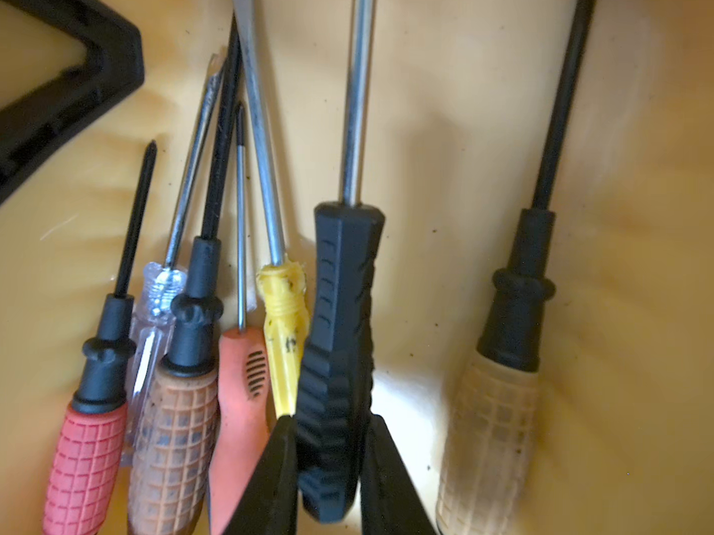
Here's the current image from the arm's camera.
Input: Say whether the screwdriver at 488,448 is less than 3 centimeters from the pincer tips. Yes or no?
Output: No.
